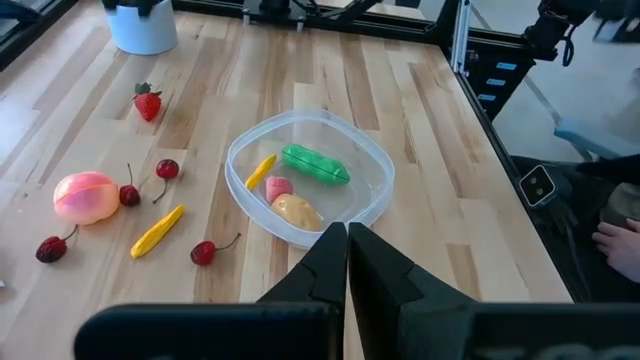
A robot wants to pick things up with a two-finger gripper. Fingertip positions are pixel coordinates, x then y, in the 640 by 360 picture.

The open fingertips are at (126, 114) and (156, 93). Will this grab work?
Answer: Yes

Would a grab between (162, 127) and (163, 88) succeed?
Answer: No

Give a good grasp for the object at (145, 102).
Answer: [[128, 113], [165, 100]]

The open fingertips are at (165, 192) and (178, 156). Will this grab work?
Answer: Yes

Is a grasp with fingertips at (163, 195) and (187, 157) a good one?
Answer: Yes

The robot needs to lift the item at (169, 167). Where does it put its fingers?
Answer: [[143, 173], [194, 174]]

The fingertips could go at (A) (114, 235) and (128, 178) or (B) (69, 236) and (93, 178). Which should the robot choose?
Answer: B

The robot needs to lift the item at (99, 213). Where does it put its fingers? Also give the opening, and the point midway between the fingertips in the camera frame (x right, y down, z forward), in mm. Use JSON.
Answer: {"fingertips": [[52, 212], [141, 193]], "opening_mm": 80, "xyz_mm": [-231, 20, 331]}

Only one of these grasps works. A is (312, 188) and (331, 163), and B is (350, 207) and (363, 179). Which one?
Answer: A

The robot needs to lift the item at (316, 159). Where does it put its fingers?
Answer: [[298, 191], [326, 154]]

